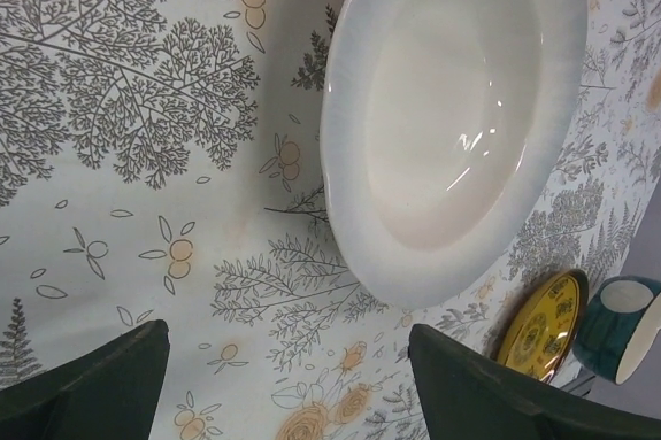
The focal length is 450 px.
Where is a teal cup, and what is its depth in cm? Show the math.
Pixel: (622, 326)
Edges: (594, 372), (644, 278)
Size in the image = sqrt((644 - 594)^2 + (372 - 278)^2) = 106 px
Physical size ≈ 10.6 cm
Distance = focal length * physical size / size in the image = 450 * 10.6 / 106 = 45.0 cm
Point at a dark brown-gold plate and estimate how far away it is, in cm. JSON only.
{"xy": [539, 325], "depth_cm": 42.8}
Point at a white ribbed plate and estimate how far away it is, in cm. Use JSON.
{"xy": [439, 126], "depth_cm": 22.7}
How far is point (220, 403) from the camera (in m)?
0.219
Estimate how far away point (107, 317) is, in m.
0.168
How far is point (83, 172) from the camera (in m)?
0.145
